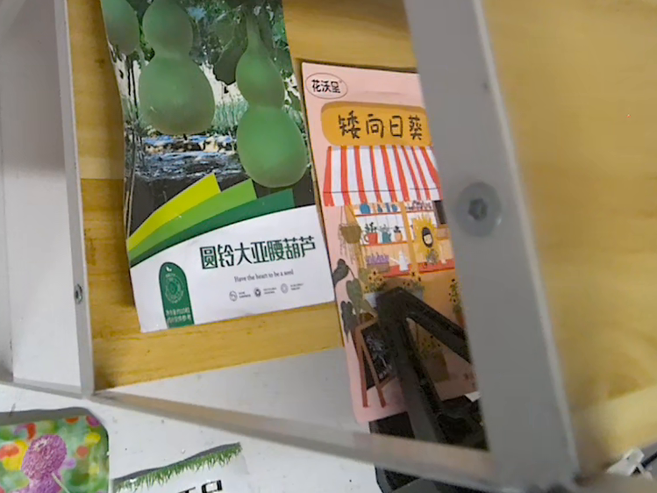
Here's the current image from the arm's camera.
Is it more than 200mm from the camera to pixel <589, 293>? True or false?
False
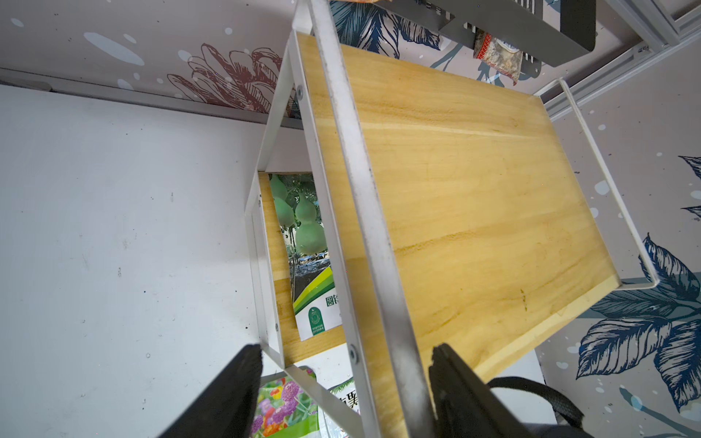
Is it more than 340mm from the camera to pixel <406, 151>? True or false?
False
